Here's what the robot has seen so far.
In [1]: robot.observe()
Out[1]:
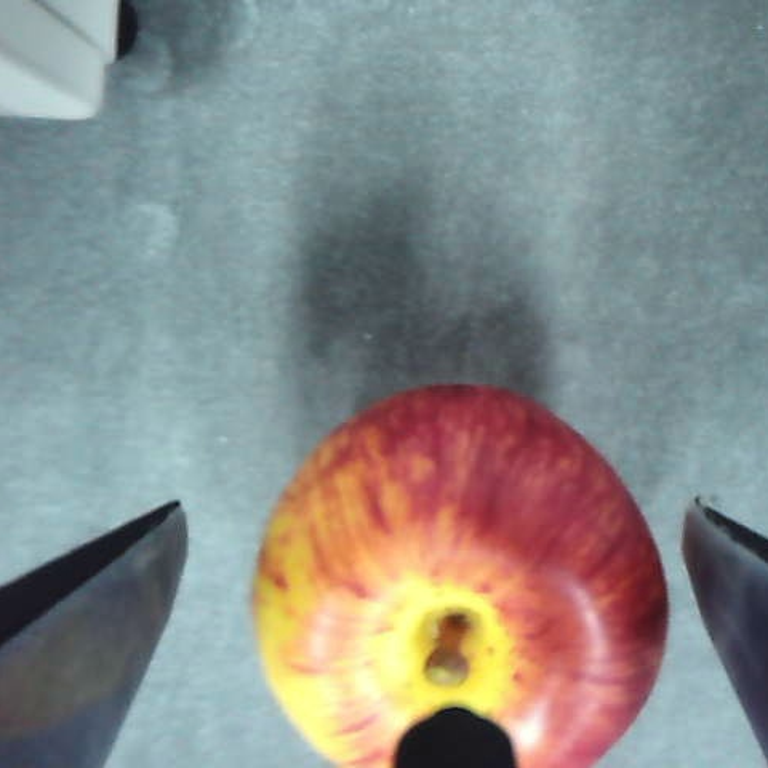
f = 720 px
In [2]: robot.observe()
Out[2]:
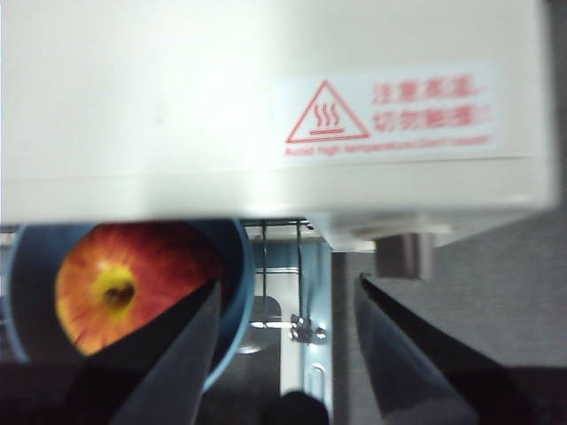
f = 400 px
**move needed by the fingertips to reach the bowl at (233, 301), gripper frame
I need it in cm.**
left 2.6, down 3.4, forward 4.3

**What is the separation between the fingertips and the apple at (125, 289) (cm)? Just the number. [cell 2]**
7.7

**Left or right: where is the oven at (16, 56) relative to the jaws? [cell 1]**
left

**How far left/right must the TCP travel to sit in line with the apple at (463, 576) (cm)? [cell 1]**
right 0.3

